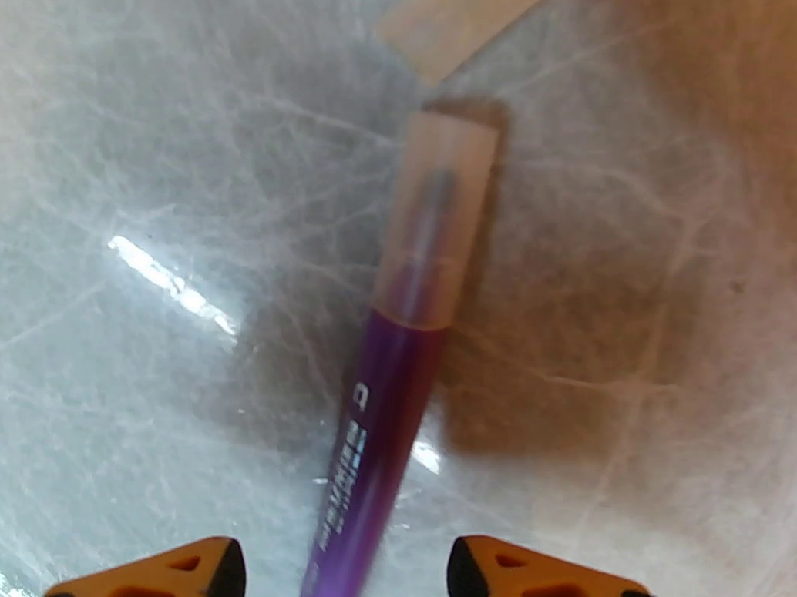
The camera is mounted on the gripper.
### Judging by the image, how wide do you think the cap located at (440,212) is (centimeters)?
1.6 centimeters.

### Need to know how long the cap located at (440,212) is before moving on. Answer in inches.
1.5 inches.

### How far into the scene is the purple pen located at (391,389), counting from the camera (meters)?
0.095 meters.

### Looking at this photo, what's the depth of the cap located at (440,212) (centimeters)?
8.8 centimeters.

